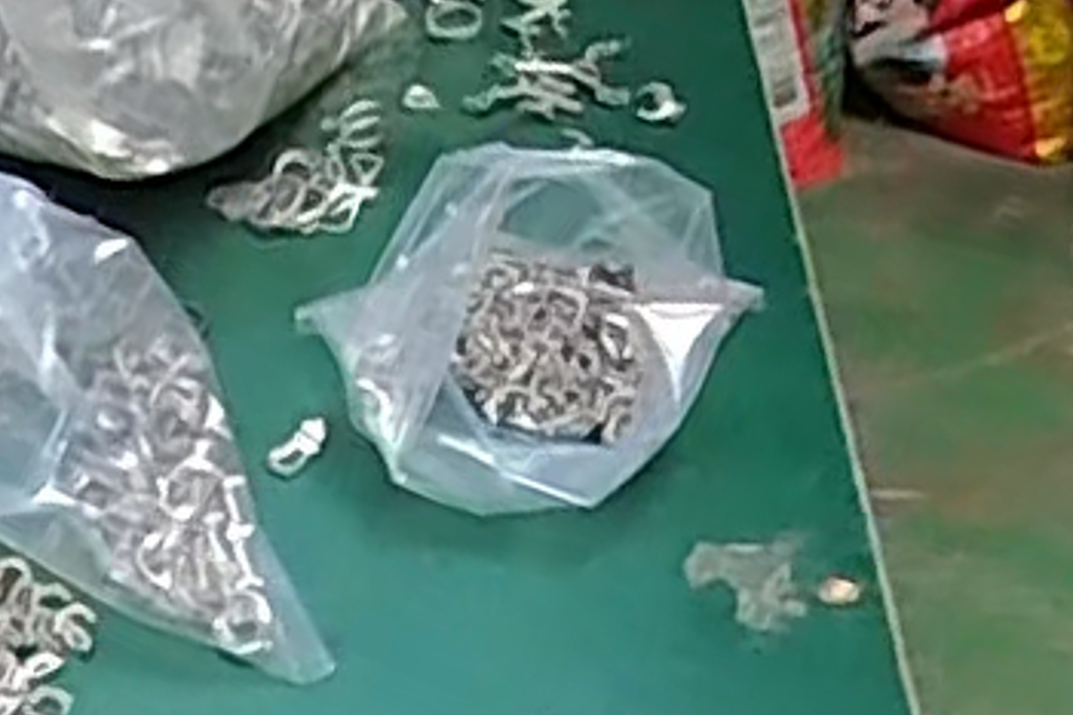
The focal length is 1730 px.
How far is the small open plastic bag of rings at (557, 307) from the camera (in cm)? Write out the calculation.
Edges: (299, 313), (748, 313)
Real span: about 12.6 cm
Span in pixels = 748 - 299 = 449 px
Distance from the camera = focal length * real span / span in pixels = 1730 * 12.6 / 449 = 48.5 cm
